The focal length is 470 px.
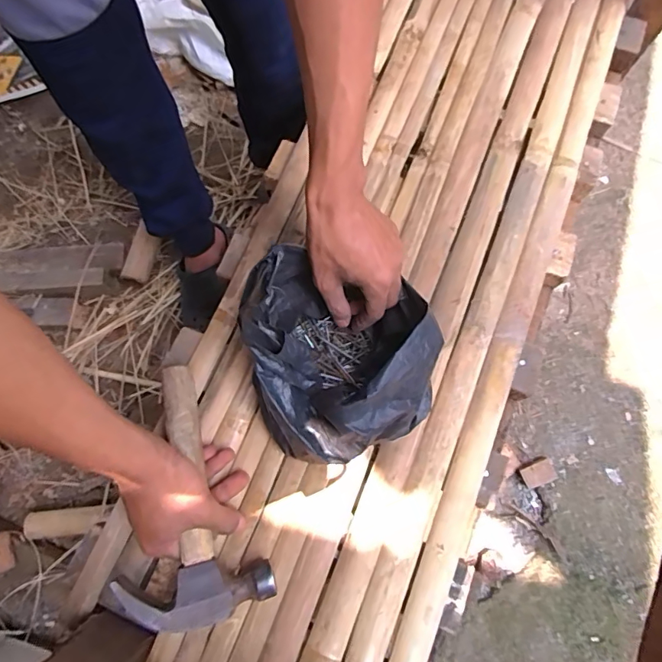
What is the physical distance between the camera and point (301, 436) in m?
0.41

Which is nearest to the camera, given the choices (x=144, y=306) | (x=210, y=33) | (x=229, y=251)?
(x=229, y=251)

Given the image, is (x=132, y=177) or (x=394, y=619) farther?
(x=132, y=177)

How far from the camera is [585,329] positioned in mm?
965

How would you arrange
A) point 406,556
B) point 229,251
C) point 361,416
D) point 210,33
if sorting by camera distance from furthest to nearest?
point 210,33, point 229,251, point 406,556, point 361,416

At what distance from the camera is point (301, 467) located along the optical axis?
453 mm

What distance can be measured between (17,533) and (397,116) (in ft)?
2.97

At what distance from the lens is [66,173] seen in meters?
1.11

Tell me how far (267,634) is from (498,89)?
62.4cm

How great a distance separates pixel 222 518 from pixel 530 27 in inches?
26.03

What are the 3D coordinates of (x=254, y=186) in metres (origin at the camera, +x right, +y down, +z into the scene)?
(-0.168, -0.315, 1.036)

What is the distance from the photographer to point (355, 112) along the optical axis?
35.2cm

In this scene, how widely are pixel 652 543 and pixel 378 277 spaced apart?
2.789 feet

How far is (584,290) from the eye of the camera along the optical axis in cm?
98.9

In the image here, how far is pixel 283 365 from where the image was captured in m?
0.41

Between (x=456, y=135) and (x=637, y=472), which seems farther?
(x=637, y=472)

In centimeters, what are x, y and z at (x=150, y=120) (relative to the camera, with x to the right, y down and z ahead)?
(-26.1, -30.4, 68.2)

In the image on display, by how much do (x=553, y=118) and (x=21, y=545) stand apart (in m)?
1.03

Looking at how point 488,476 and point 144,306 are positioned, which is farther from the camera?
point 144,306

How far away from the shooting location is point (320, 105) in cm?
34.8

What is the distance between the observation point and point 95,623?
15.72 inches

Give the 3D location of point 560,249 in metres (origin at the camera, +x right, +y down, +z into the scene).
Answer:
(0.252, -0.089, 0.520)

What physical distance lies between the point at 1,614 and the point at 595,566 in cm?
103.3
